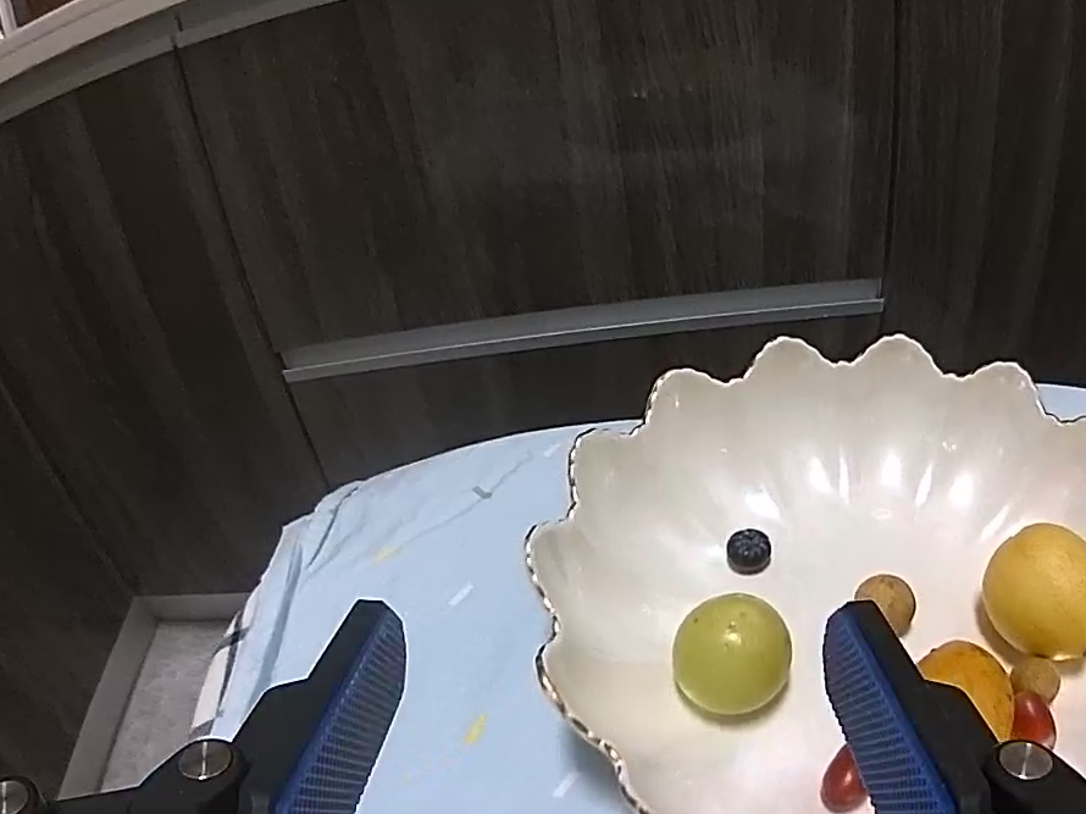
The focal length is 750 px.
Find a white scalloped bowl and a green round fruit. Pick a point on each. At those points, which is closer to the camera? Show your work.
White scalloped bowl: at (876, 461), depth ≈ 37.3 cm
Green round fruit: at (733, 643), depth ≈ 27.0 cm
Depths: 27.0 < 37.3
Closer: green round fruit
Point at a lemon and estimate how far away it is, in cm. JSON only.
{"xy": [1046, 588], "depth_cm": 26.1}
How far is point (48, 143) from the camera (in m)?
0.510
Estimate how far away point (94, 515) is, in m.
0.787
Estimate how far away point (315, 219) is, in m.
0.595
